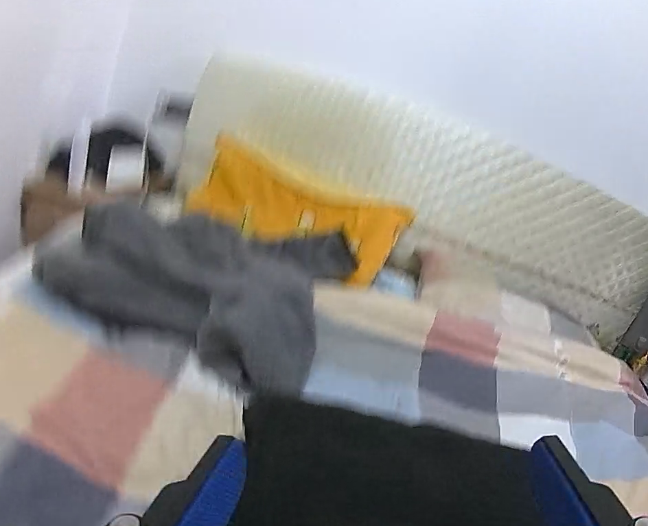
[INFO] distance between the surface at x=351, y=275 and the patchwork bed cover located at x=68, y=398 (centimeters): 74
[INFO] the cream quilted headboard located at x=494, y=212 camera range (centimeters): 125
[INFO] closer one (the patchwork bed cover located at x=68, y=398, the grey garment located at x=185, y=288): patchwork bed cover
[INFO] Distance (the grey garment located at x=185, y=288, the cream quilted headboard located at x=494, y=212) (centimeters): 95
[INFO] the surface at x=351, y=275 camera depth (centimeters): 108
